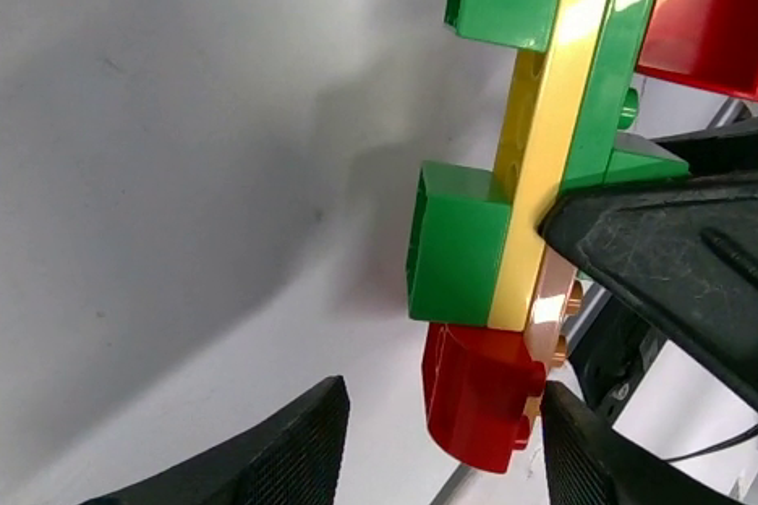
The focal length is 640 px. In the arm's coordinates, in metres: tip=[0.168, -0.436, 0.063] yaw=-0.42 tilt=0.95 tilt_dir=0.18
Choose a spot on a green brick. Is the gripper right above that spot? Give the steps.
Green brick: pixel (462, 212)
Going straight down, the gripper lands at: (440, 390)
Gap right in the picture ≈ 0.005 m
Gap up in the picture ≈ 0.043 m
Picture right, in the arm's axes = (cos(yaw), sin(yaw)) = (cos(-0.42), sin(-0.42)) = (0.913, -0.408)
Picture up, in the arm's axes = (-sin(yaw), cos(yaw)) = (0.408, 0.913)
Move = gap right · picture right + gap up · picture up = 0.005 · (0.913, -0.408) + 0.043 · (0.408, 0.913) = (0.022, 0.037) m
Target = tip + move = (0.168, -0.436) + (0.022, 0.037) = (0.190, -0.399) m
Distance to move = √(0.022² + 0.037²) = 0.043 m
Lined up (within 0.02 m)? 0.043 ≥ 0.02, so no
